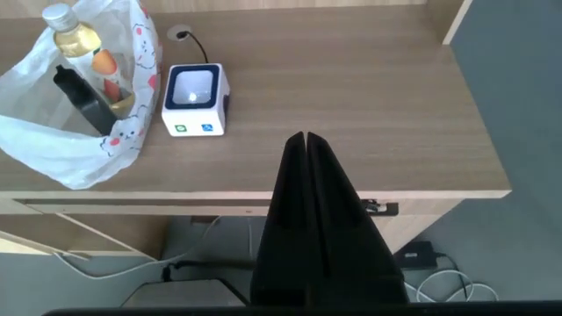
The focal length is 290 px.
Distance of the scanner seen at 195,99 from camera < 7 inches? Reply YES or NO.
NO

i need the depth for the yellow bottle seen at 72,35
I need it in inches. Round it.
17 inches

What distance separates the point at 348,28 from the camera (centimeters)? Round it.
63 centimeters

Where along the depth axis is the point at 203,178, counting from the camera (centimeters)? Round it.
45 centimeters

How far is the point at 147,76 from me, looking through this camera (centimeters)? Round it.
46 centimeters

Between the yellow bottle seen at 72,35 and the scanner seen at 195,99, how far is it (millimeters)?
197 millimeters

